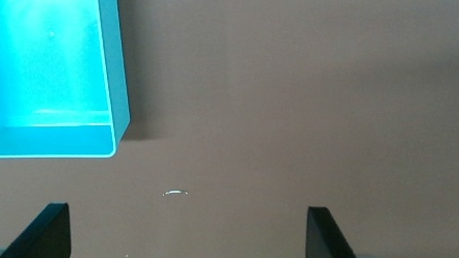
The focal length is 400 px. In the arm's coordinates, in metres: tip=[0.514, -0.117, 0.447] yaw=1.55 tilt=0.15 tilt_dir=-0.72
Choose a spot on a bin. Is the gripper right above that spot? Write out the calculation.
Bin: pixel (112, 84)
Going straight down, the gripper lands at: (235, 59)
Gap right in the image ≈ -0.167 m
Gap up in the image ≈ -0.024 m
Image right, in the arm's axes = (cos(yaw), sin(yaw)) = (cos(1.55), sin(1.55)) = (0.021, 1.000)
Image up, in the arm's axes = (-sin(yaw), cos(yaw)) = (-1.000, 0.021)
Move = gap right × image right + gap up × image up = -0.167 × (0.021, 1.000) + (-0.024) × (-1.000, 0.021) = (0.020, -0.168) m
New position = tip + move = (0.514, -0.117) + (0.020, -0.168) = (0.534, -0.285) m
Distance to move = √(0.020² + (-0.168)²) = 0.169 m
Lined up (within 0.02 m)? 0.169 ≥ 0.02, so no
